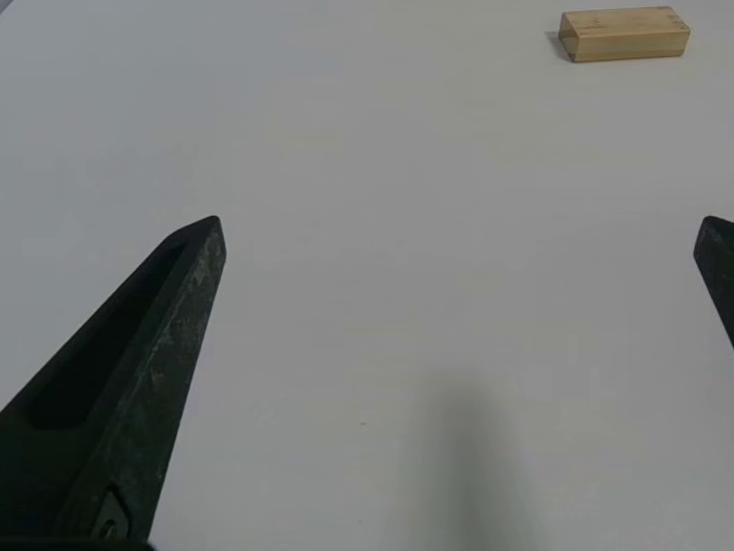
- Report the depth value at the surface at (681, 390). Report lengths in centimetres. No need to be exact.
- About 20 centimetres
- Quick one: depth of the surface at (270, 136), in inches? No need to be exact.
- About 12 inches
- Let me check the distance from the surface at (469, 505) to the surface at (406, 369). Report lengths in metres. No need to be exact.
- About 0.05 metres
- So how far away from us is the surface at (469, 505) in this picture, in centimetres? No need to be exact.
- About 18 centimetres
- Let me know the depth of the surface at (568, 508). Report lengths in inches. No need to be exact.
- About 7 inches
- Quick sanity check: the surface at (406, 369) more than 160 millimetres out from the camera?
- Yes
